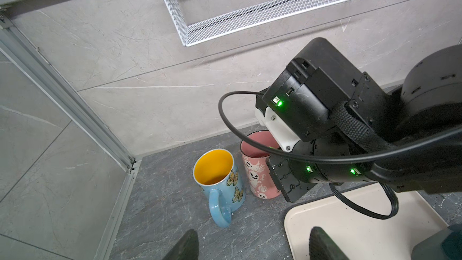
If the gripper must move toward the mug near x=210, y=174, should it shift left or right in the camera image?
left
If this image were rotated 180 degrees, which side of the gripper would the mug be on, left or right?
right
